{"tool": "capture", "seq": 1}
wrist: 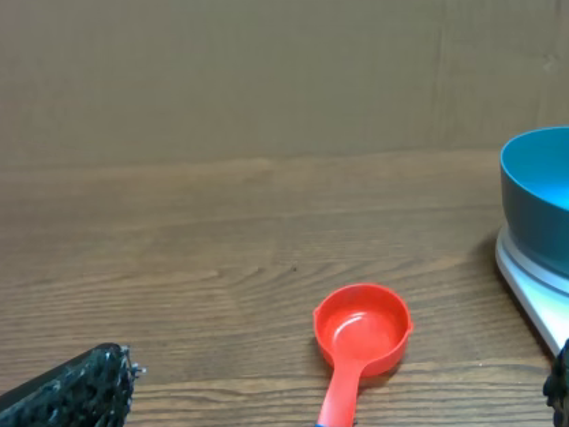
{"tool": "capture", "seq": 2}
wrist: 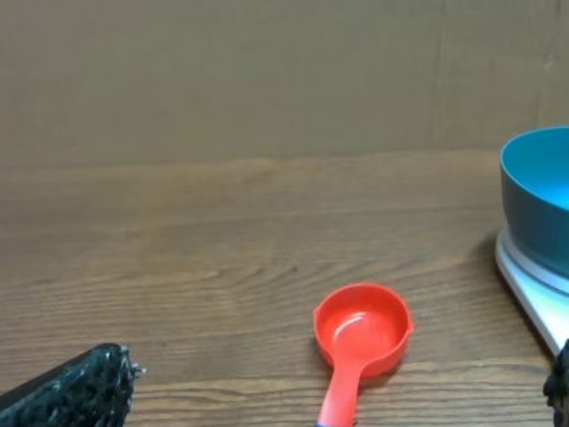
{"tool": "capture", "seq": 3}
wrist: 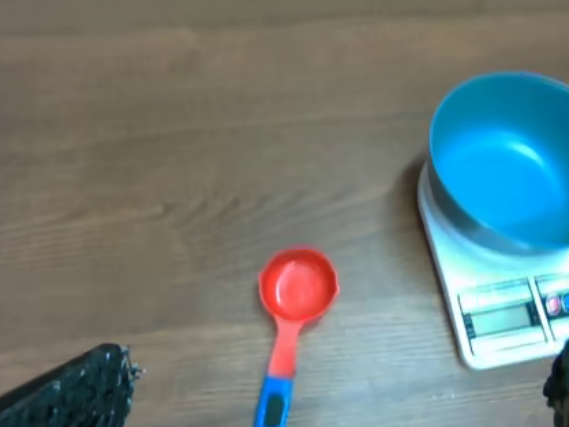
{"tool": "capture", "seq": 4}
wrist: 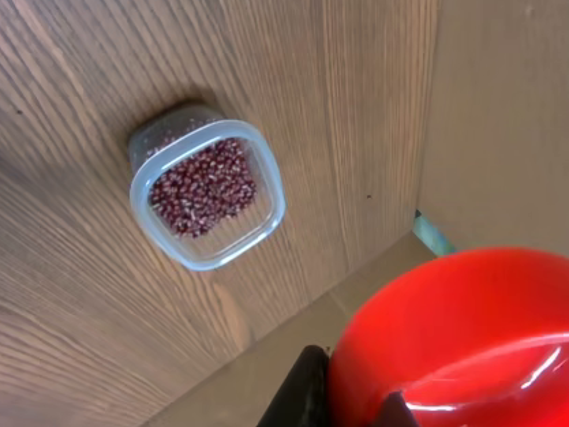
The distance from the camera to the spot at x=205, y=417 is seventy-eight centimetres.
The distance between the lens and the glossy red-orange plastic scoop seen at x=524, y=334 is six centimetres.
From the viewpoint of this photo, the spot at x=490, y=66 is forty-seven centimetres away.
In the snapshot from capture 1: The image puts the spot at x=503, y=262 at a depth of thirty-four centimetres.
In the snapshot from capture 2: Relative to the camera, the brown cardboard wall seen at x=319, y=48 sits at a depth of fifty-five centimetres.
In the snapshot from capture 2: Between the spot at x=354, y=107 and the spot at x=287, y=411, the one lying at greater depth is the spot at x=354, y=107.
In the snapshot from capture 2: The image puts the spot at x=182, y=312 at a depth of thirty-six centimetres.
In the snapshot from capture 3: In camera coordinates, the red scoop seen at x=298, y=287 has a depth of thirty-nine centimetres.
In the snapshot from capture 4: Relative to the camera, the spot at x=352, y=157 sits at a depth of sixty centimetres.
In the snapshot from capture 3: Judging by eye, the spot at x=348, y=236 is forty-two centimetres from the camera.
